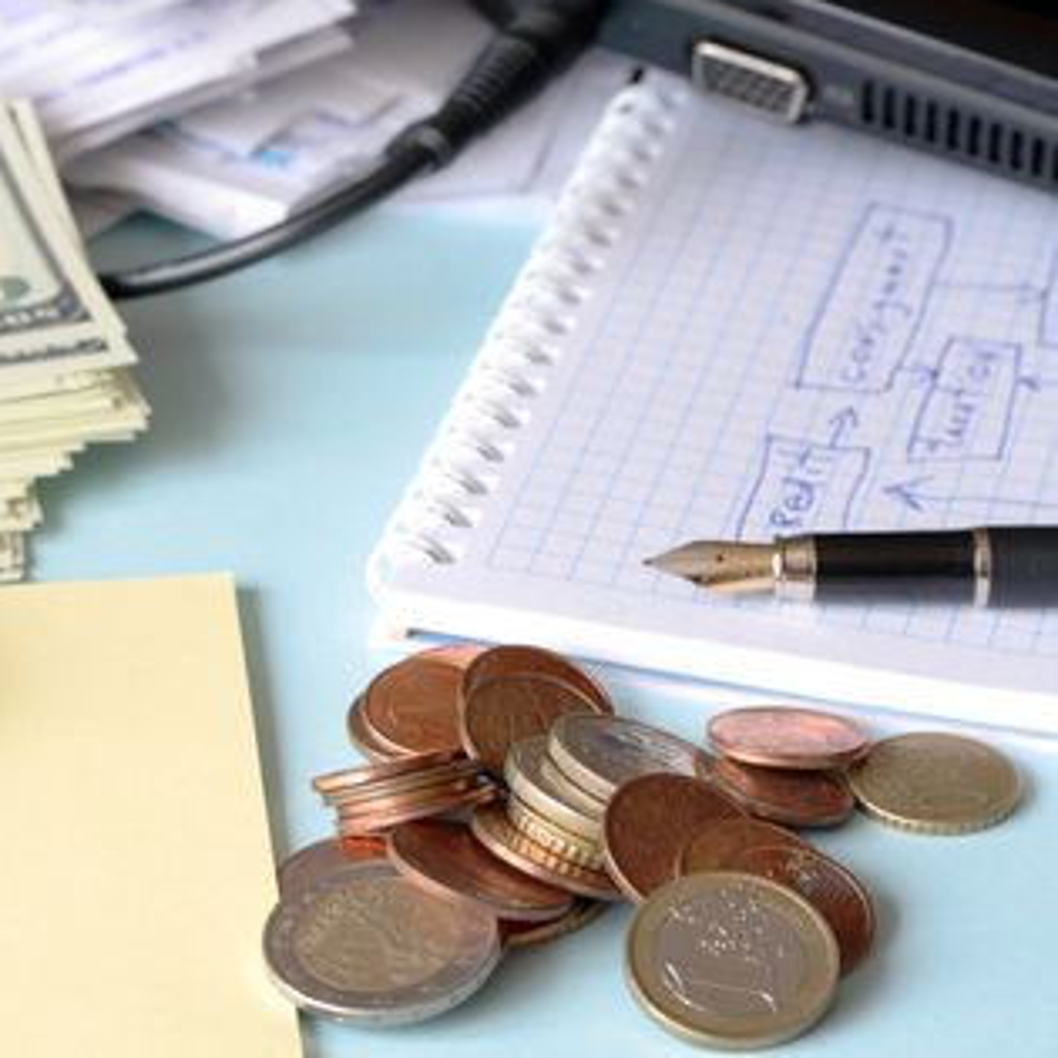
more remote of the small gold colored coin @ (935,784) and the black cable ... The black cable.
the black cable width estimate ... 0.3 inches.
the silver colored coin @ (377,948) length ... 1.0 inches.
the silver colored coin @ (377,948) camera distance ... 18.7 inches.
